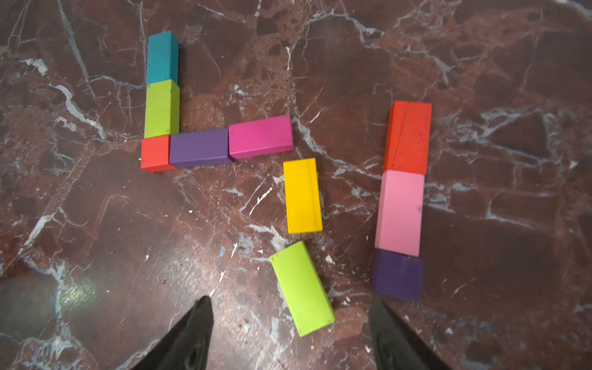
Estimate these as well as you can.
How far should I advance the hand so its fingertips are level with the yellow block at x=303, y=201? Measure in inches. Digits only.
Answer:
4
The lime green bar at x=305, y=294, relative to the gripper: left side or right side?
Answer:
right
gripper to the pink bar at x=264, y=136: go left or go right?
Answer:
left
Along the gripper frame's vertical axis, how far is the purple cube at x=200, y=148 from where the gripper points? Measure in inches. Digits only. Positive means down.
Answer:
-1
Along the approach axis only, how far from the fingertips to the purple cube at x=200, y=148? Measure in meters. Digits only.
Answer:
0.13
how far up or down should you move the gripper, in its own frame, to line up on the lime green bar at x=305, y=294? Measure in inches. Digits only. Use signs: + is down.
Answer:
2
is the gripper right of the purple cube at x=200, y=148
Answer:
Yes
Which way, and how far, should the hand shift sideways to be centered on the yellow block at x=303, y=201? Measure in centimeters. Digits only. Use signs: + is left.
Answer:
-1
